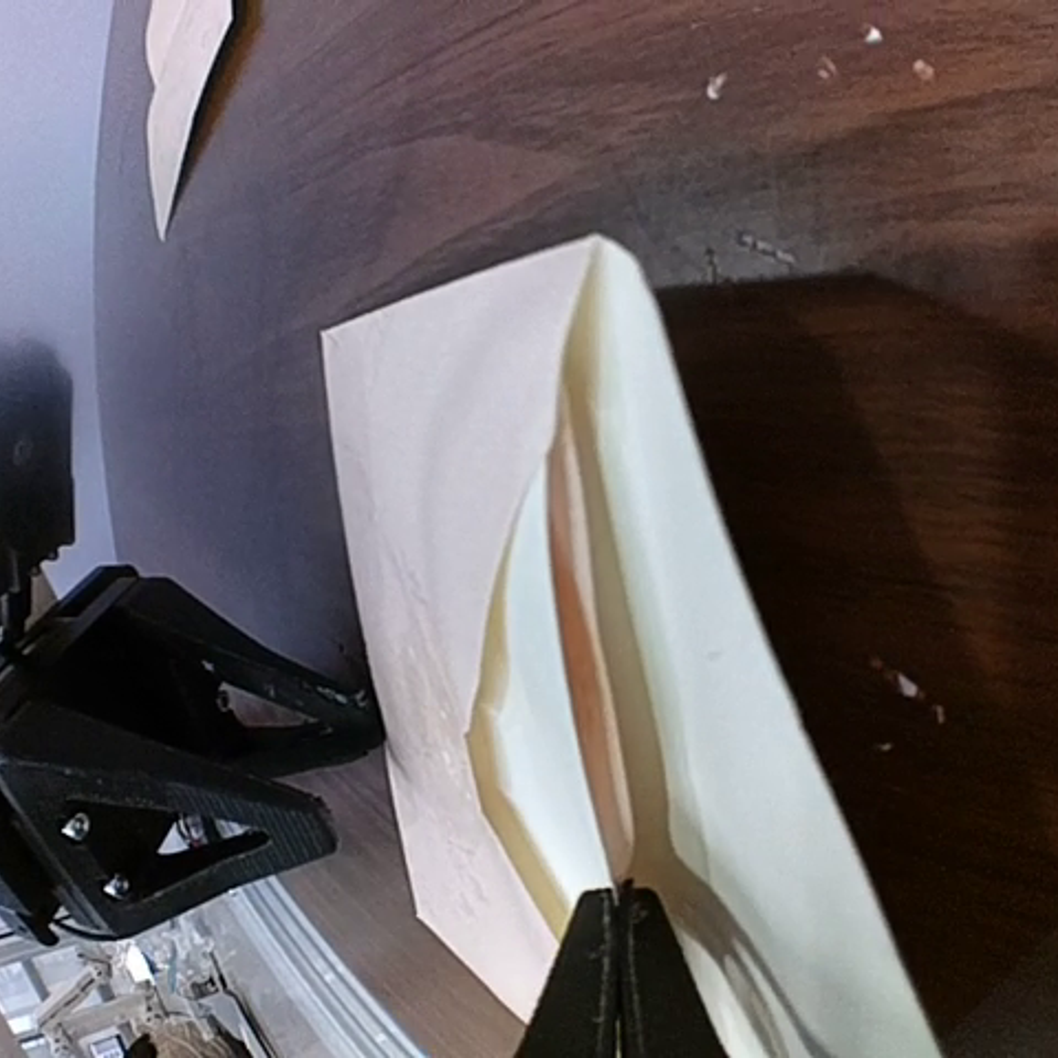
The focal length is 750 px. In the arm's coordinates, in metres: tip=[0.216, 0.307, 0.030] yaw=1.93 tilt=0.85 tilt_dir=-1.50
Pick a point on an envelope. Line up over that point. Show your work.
Envelope: pixel (591, 717)
Going straight down, the gripper lands at: (708, 867)
Offset right in the image ≈ -0.012 m
Offset up in the image ≈ 0.026 m
Image right, in the arm's axes = (cos(yaw), sin(yaw)) = (cos(1.93), sin(1.93)) = (-0.352, 0.936)
Image up, in the arm's axes = (-sin(yaw), cos(yaw)) = (-0.936, -0.352)
Move = offset right × image right + offset up × image up = -0.012 × (-0.352, 0.936) + 0.026 × (-0.936, -0.352) = (-0.020, -0.020) m
Goal = tip + move = (0.216, 0.307) + (-0.020, -0.020) = (0.196, 0.287) m
Length of the move = √((-0.020)² + (-0.020)²) = 0.028 m
Lined up to begin with (within 0.02 m)? 0.028 ≥ 0.02, so no
